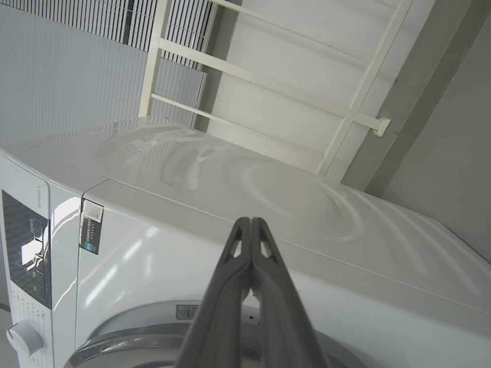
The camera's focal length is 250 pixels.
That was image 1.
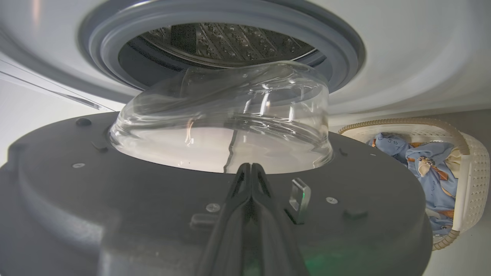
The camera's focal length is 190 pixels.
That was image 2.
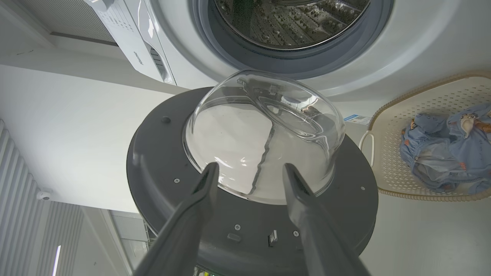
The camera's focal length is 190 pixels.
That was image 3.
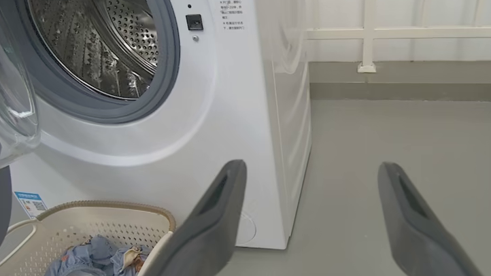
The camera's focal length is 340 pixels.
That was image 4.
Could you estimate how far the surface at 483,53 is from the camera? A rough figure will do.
The camera is 114cm from the surface at 483,53.
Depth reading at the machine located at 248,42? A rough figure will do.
Looks like 44cm.
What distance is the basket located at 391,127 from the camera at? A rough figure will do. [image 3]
I'd estimate 50cm.
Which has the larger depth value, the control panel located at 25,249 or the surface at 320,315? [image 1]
The control panel located at 25,249 is the more distant one.
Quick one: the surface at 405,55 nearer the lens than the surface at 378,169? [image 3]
Yep
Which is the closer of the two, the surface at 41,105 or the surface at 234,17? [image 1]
Going with the surface at 234,17.
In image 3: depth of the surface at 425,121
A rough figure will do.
I'd estimate 42cm.
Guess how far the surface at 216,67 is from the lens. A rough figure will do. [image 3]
About 47cm from the camera.
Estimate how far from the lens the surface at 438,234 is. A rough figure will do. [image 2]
Roughly 33cm from the viewpoint.
